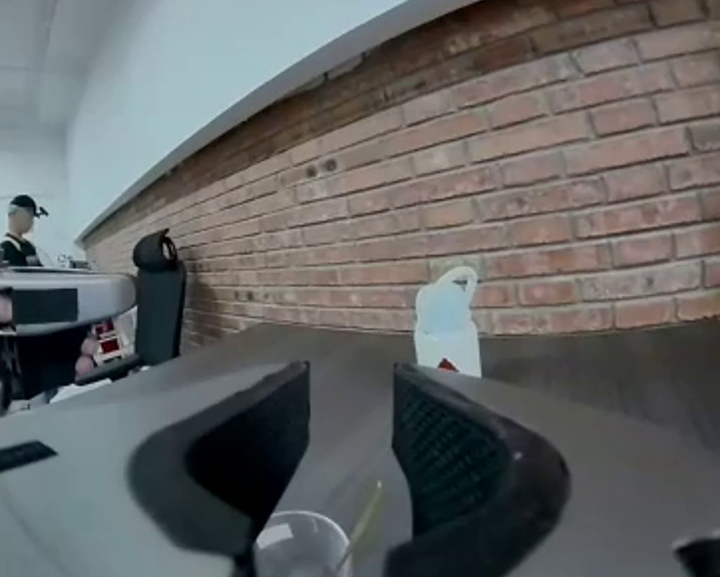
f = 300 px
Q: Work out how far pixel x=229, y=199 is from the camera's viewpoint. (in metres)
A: 0.985 m.
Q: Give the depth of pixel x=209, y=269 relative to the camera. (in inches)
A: 45.8 in.
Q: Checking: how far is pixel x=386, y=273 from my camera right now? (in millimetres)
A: 714 mm.
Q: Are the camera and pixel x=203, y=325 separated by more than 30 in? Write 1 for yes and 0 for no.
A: 1
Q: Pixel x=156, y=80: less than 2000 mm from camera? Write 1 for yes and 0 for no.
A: 1
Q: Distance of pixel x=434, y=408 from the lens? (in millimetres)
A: 88 mm.
